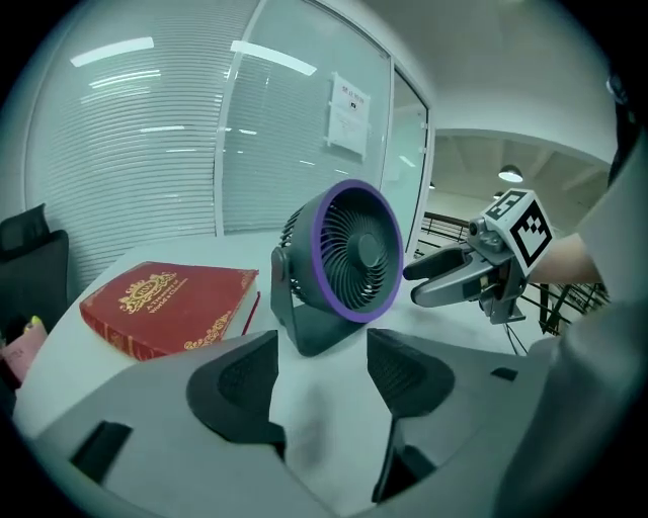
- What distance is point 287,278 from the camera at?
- I'd say 144mm.
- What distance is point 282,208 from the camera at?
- I'd say 759mm.
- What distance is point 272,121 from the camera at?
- I'd say 556mm.
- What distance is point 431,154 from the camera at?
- I'd say 1505mm.
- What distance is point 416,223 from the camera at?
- I'd say 1829mm.
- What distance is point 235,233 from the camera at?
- I'd say 650mm.
